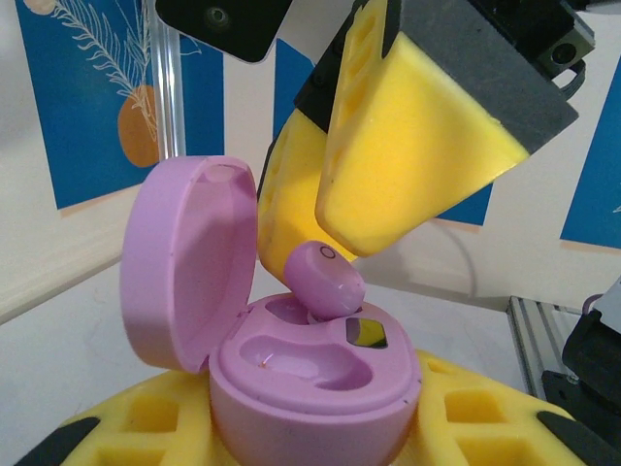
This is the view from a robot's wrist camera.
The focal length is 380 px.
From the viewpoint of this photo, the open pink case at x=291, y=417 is 6 cm away.
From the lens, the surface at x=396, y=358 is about 7 cm away.
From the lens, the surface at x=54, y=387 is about 44 cm away.
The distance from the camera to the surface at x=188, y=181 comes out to 6 cm.
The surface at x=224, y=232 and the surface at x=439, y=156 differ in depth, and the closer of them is the surface at x=439, y=156.
